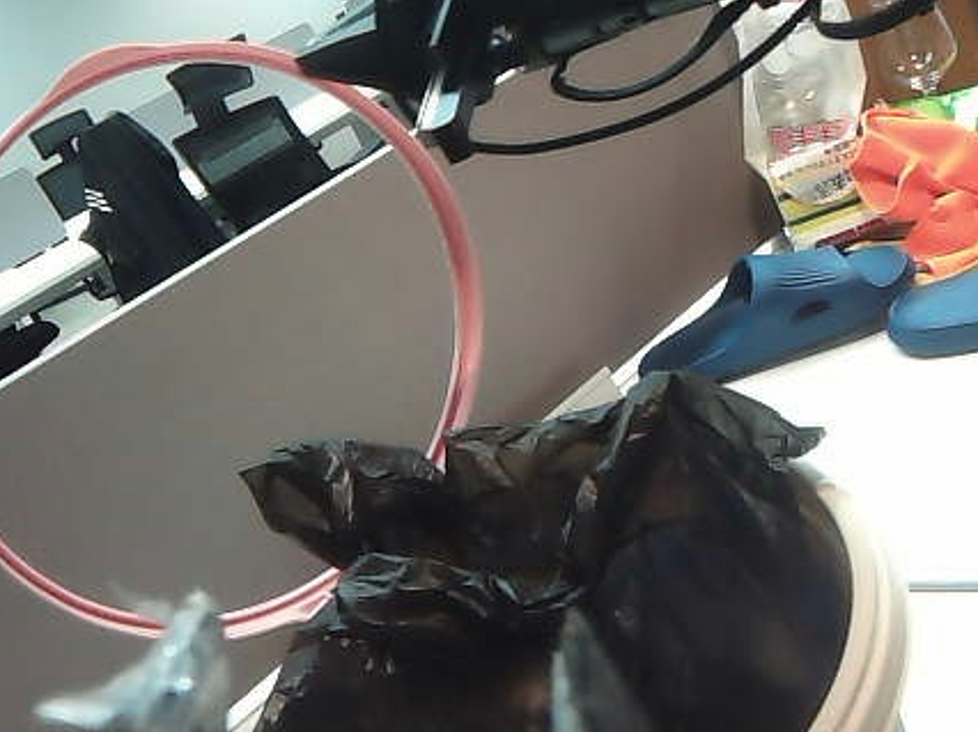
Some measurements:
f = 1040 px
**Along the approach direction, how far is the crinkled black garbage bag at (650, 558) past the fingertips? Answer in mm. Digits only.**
160

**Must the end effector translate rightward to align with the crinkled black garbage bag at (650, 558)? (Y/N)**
Y

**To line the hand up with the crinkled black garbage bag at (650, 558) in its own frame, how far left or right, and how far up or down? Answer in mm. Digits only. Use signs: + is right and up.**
(56, -152)

